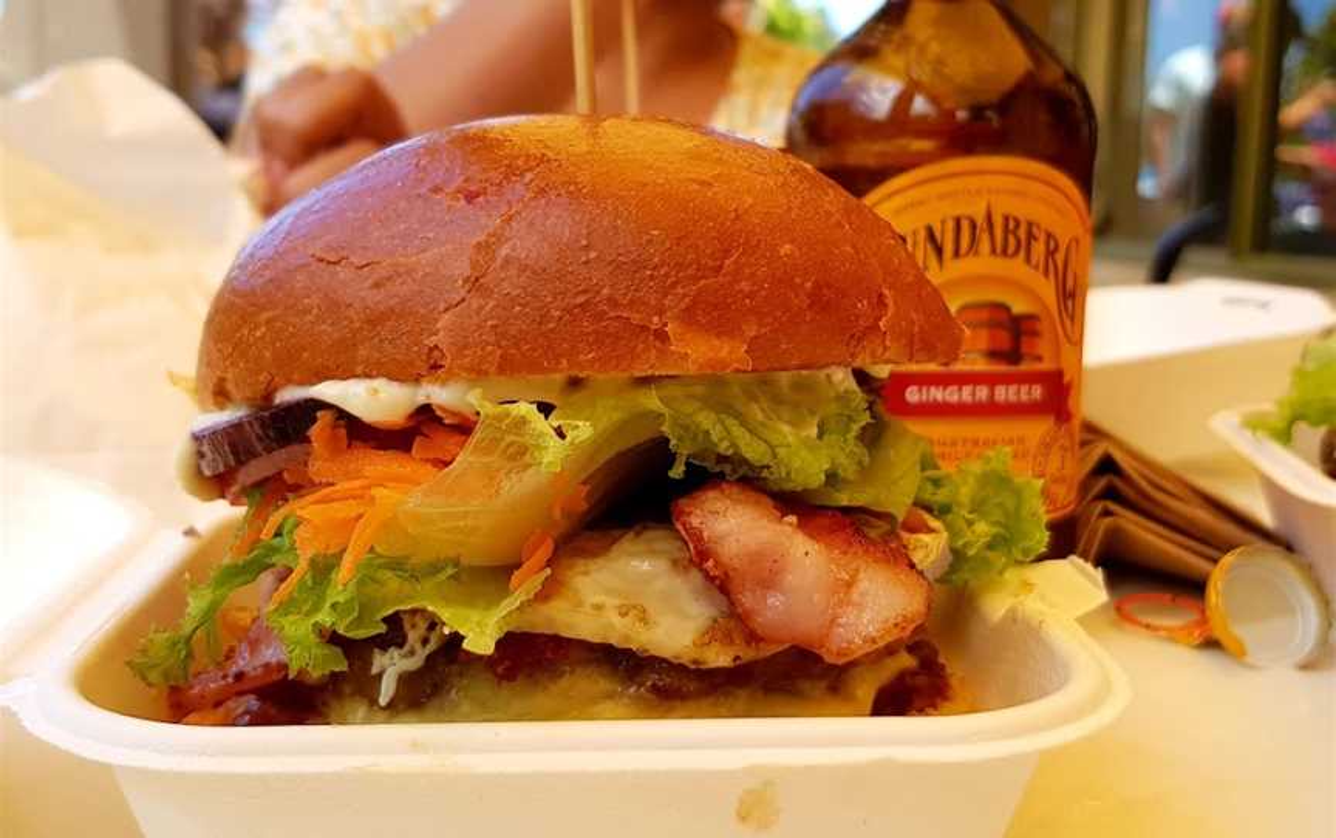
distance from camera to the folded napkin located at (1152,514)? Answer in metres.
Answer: I'd say 0.424 metres.
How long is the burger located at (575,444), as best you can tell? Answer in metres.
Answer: 0.127 metres.
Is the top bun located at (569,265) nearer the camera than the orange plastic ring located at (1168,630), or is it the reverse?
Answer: That's the top bun.
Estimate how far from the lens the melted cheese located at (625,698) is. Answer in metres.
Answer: About 0.285 metres from the camera.
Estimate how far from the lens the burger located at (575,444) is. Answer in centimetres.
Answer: Estimated at 26.9 centimetres.
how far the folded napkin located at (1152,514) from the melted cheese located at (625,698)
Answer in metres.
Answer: The distance is about 0.182 metres.
